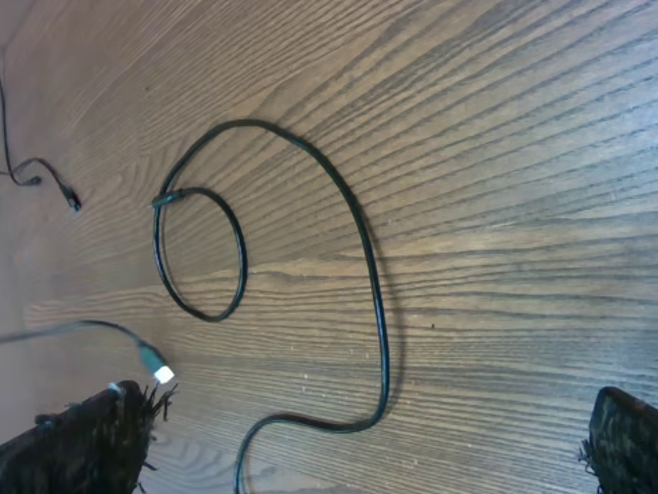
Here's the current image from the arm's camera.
### Right or left: which way to slide the gripper toward the dark curve at (169,196)?
left

### Camera-to-dark curve at (169,196) range? No need to be exact. Spell it out.
four hundred millimetres

